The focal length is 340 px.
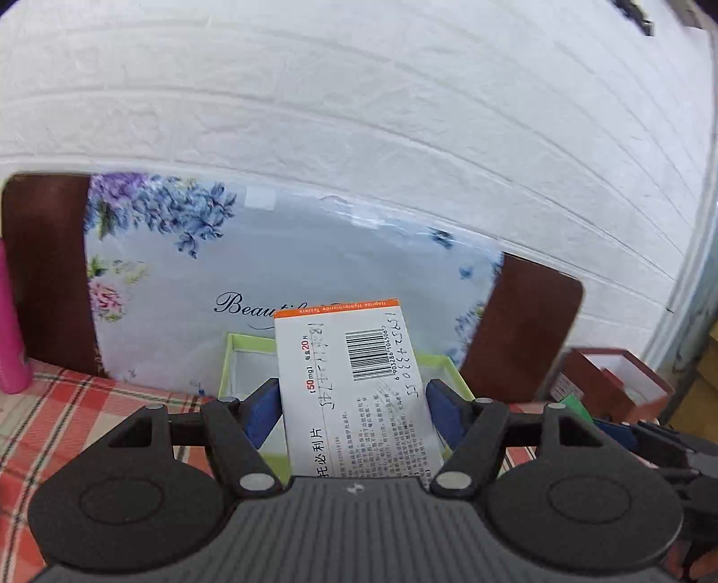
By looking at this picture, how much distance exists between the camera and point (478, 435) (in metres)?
0.078

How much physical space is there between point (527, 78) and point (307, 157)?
0.298m

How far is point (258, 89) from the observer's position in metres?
0.268

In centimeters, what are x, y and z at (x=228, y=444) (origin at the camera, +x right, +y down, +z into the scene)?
(-3.1, 3.5, 7.3)

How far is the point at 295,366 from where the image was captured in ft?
0.465

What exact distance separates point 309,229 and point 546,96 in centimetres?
35.5

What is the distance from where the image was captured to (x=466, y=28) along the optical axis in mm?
267

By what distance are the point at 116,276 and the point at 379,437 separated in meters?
0.319

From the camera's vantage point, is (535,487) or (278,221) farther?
(278,221)

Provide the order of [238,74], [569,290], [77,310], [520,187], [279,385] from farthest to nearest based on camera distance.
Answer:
[569,290] > [520,187] > [77,310] > [238,74] > [279,385]

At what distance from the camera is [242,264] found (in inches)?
12.61

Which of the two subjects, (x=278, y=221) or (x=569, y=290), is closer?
(x=278, y=221)

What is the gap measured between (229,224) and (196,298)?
0.089m

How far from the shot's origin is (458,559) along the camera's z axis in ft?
0.128

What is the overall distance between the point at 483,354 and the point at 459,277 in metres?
0.137

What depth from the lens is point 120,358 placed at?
335 millimetres

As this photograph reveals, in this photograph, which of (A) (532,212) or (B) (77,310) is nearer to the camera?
(B) (77,310)

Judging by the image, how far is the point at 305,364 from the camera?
0.142 m

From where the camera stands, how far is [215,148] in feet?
0.938

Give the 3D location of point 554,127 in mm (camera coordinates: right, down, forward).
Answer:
(268, -237, 341)

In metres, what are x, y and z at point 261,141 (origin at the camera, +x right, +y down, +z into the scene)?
(-0.092, -0.160, 0.294)

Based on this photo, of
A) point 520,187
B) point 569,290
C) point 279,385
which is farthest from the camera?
point 569,290

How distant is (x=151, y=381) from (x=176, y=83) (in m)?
0.349
